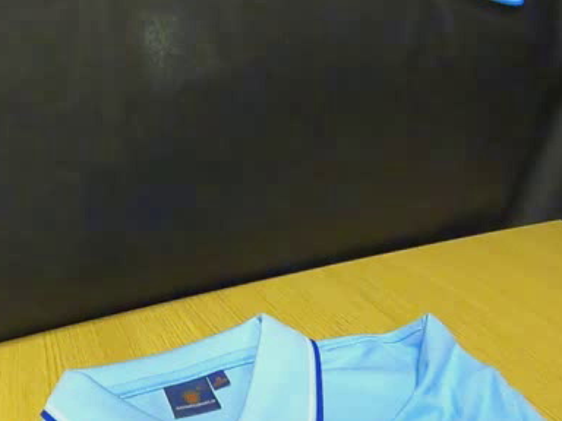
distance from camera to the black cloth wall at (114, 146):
30.8 cm.
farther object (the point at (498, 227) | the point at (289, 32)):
The point at (498, 227).
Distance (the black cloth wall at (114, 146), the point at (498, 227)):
46.4 cm.
